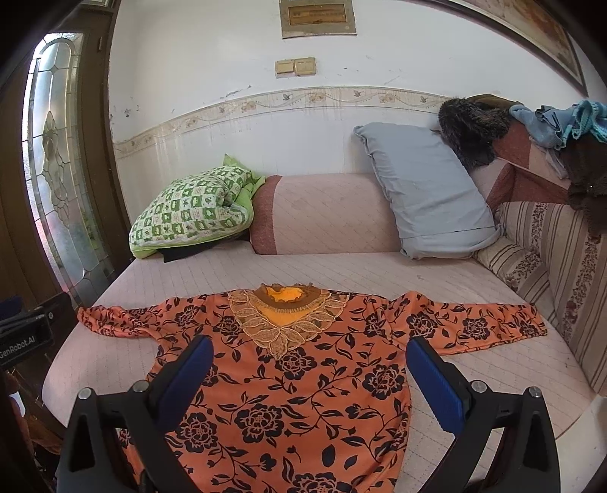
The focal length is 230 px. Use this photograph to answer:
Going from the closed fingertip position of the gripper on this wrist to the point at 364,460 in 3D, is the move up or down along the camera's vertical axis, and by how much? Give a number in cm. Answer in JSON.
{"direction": "down", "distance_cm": 21.4}

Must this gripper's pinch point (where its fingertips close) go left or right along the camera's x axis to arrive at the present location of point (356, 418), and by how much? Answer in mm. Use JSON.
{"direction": "right", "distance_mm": 70}

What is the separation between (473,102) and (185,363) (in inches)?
42.46

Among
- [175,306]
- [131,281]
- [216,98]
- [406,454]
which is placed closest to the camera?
[406,454]

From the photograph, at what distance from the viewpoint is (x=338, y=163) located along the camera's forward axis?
928 millimetres

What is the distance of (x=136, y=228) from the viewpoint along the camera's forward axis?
0.691 metres

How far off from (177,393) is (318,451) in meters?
0.260

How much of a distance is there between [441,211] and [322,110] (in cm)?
63.1

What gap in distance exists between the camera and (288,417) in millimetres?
291

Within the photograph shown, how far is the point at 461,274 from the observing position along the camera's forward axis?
0.581 meters

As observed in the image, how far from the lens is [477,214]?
0.593 metres

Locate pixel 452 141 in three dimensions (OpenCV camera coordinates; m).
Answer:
(0.577, -0.499, 0.698)

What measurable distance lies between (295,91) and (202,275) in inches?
32.10

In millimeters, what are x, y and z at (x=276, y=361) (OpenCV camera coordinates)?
(-55, 169, 393)

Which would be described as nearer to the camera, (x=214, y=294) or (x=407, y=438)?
(x=407, y=438)

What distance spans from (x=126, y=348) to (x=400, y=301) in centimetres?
64.2

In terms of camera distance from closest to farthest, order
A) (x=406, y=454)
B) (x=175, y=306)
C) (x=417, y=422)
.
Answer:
(x=406, y=454) → (x=417, y=422) → (x=175, y=306)

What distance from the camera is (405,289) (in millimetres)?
553

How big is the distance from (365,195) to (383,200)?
64 millimetres

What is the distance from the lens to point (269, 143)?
902 millimetres

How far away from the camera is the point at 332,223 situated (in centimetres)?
74.0

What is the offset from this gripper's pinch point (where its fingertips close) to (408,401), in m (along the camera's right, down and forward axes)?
(0.152, 0.168, 0.158)

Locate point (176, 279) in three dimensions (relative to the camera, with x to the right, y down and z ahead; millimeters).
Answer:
(-410, 39, 648)

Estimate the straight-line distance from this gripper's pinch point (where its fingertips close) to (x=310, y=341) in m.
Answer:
0.318

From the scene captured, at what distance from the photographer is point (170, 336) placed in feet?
1.364

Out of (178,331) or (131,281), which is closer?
(178,331)
